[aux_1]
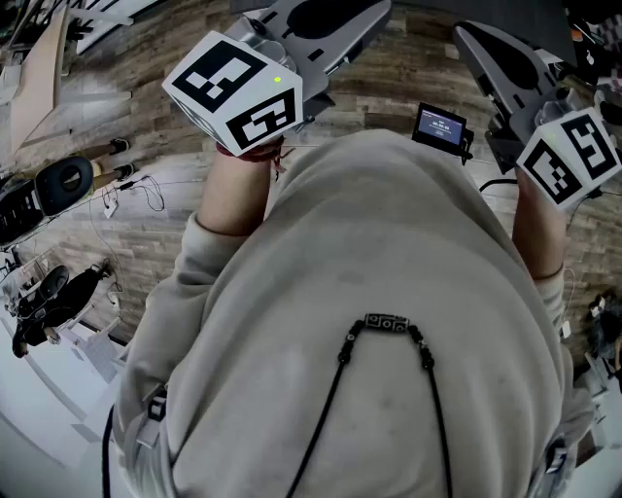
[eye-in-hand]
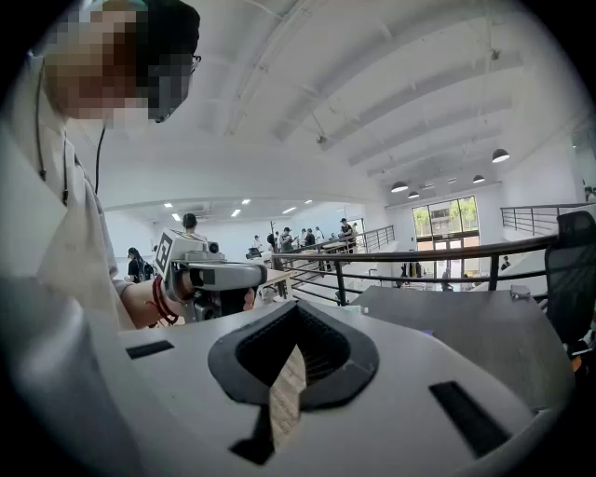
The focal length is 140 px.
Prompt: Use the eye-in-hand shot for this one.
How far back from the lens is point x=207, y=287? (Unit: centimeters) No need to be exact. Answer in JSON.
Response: {"estimate_cm": 17}

